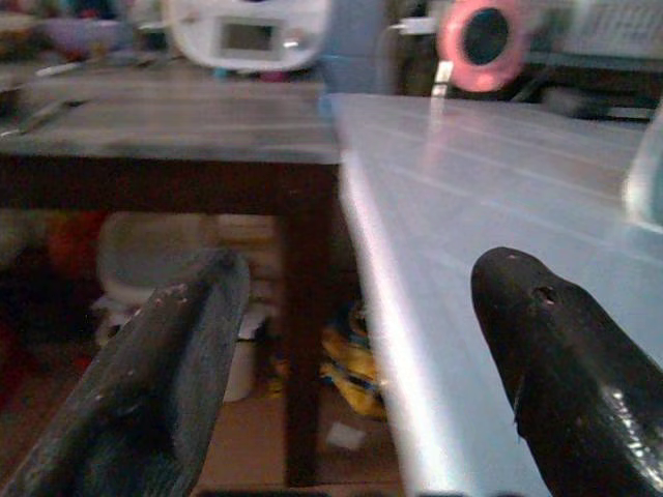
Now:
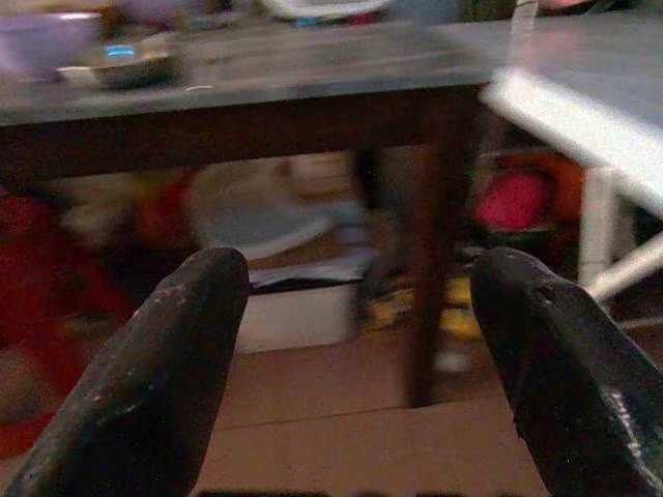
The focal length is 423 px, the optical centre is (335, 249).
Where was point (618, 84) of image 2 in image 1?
[436, 187]
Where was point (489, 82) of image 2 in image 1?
[338, 164]
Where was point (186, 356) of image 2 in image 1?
on the gripper
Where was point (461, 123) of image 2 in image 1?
[318, 200]
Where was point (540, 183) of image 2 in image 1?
hidden
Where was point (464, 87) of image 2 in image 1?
[316, 165]
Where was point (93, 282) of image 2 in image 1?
out of view
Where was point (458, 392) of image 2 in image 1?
[346, 472]
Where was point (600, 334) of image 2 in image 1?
on the gripper
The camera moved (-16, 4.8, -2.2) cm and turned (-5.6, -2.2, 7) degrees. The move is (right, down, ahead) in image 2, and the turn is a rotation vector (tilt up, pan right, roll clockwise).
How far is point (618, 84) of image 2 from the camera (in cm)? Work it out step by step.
Same point in image 1: (436, 187)
Lens distortion: small
Without the rotation = (436, 187) rotated by (5.6, 2.2, -7) degrees = (444, 130)
Shift in x = 444 - 618 = -174 px
Pixels from centre = 444 - 335 = 109 px
Depth = (focal length * move right - pixels from centre * move ahead) / shift = (423 * (-16) - 109 * (-2.2)) / (-174) = (-6768 - (-239.8)) / (-174) = -6528.2 / (-174) = 37.5 cm
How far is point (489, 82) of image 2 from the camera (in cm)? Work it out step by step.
Same point in image 1: (338, 164)
Lens distortion: small
Without the rotation = (338, 164) rotated by (5.6, 2.2, -7) degrees = (341, 119)
Shift in x = 341 - 489 = -148 px
Pixels from centre = 341 - 335 = 6 px
Depth = (focal length * move right - pixels from centre * move ahead) / shift = (423 * (-16) - 6 * (-2.2)) / (-148) = (-6768 - (-13.2)) / (-148) = -6754.8 / (-148) = 45.6 cm
